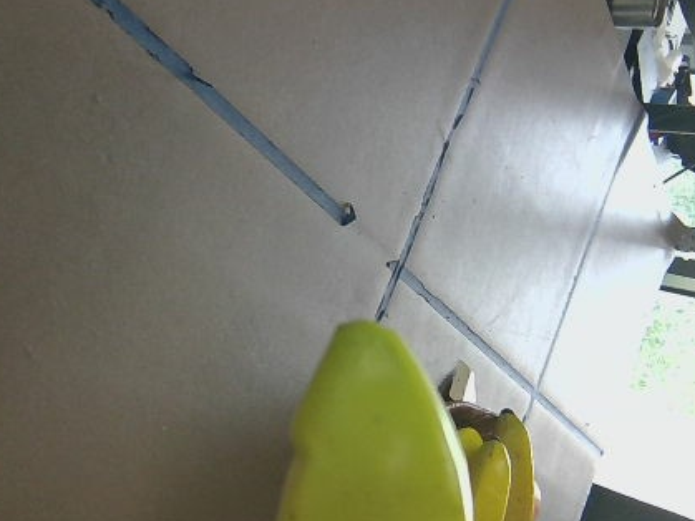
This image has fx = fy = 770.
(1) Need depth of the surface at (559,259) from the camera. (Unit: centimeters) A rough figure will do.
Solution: Approx. 92 cm.
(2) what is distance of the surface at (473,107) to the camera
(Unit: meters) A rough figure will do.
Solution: Approx. 0.67 m.
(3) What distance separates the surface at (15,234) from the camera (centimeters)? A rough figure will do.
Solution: Approx. 34 cm.
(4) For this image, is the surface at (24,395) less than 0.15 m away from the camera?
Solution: Nope.
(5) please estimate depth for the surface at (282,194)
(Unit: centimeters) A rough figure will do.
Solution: Approx. 49 cm.
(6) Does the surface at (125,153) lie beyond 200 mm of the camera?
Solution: Yep.
